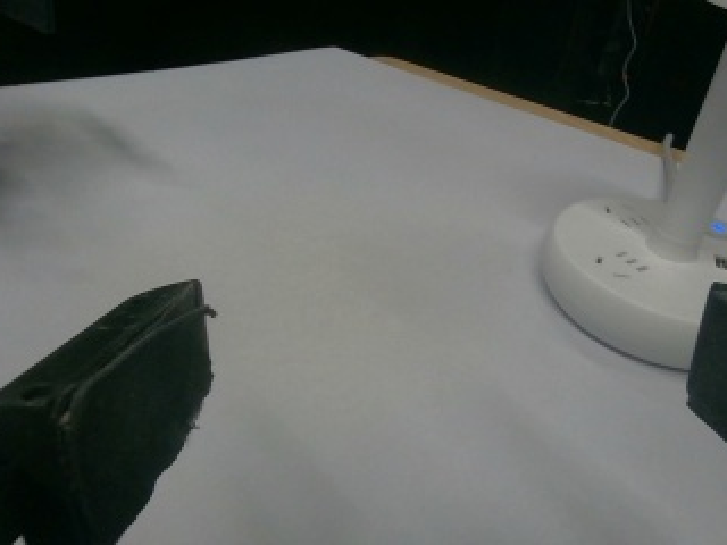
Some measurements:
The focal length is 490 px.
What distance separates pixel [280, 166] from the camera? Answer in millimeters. Approx. 361 millimeters.
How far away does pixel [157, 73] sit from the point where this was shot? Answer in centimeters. Approx. 53.2 centimeters.
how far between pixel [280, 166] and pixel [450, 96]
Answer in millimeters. Approx. 242 millimeters.
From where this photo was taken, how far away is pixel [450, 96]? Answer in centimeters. Approx. 51.4 centimeters.
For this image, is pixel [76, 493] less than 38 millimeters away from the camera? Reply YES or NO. NO.
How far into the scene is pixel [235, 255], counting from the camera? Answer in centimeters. Approx. 27.1 centimeters.
